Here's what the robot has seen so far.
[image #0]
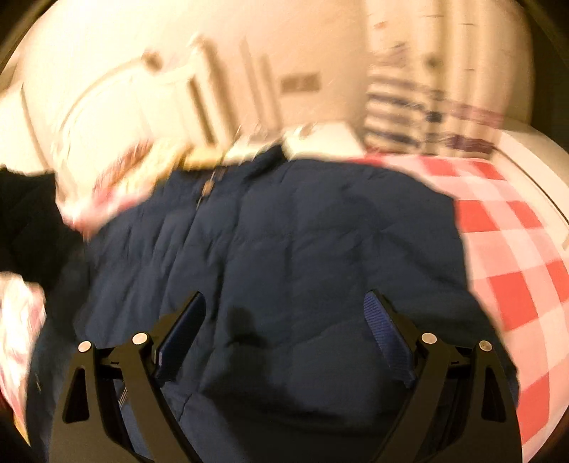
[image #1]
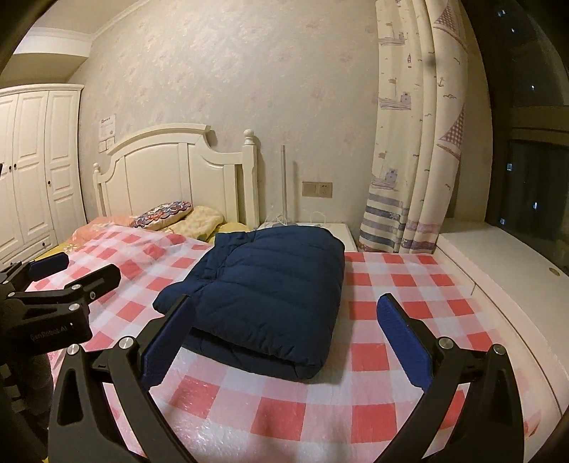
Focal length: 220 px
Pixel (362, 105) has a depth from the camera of 40.3 inches.
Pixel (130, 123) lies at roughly 49.3 inches from the camera.
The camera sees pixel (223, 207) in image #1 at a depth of 52.2 inches.
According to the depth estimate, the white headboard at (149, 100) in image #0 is 30.9 inches from the camera.
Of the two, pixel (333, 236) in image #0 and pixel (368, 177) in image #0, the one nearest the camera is pixel (333, 236) in image #0.
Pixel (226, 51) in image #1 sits 39.4 inches from the camera.
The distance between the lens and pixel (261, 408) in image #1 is 8.4 inches.
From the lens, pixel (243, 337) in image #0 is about 4.5 inches away.
